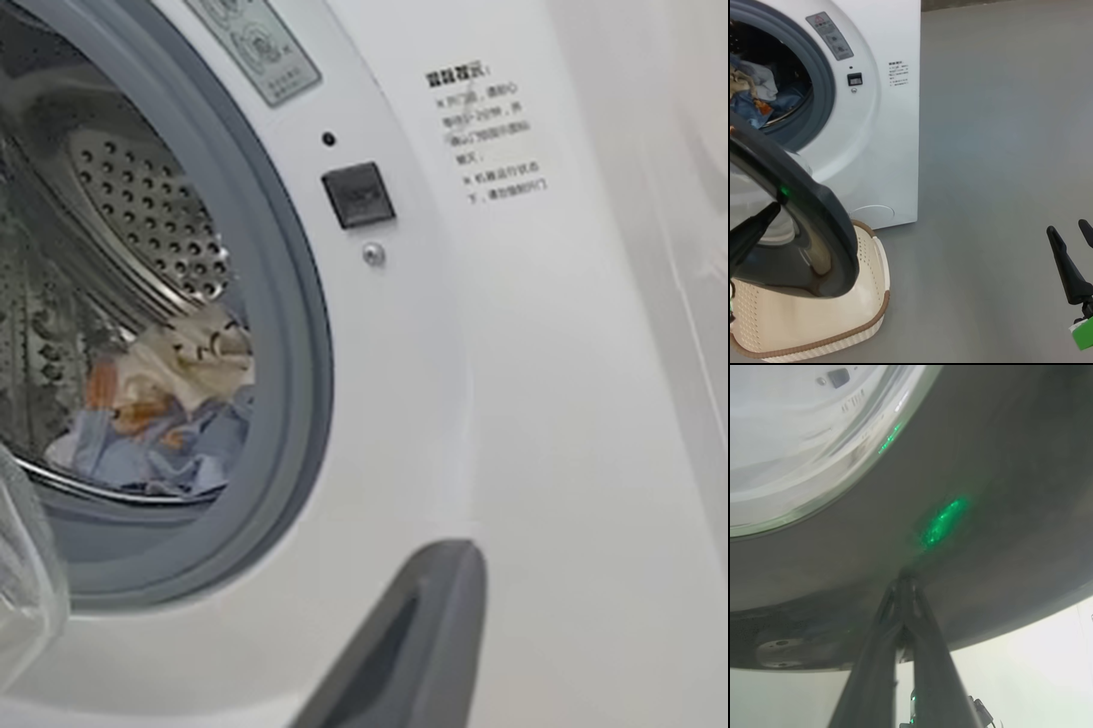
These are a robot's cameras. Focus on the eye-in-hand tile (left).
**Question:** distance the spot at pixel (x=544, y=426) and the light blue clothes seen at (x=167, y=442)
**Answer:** 29.1 cm.

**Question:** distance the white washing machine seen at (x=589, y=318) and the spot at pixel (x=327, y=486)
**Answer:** 15.5 cm.

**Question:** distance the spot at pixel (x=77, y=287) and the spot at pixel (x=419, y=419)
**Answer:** 45.6 cm.

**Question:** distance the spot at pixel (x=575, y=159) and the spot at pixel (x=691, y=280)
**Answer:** 9.7 cm.

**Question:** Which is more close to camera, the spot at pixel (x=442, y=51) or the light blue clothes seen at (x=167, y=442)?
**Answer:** The spot at pixel (x=442, y=51).

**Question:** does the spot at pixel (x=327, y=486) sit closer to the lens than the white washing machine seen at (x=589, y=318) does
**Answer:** No.

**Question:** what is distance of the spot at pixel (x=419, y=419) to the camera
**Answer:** 47.6 cm.

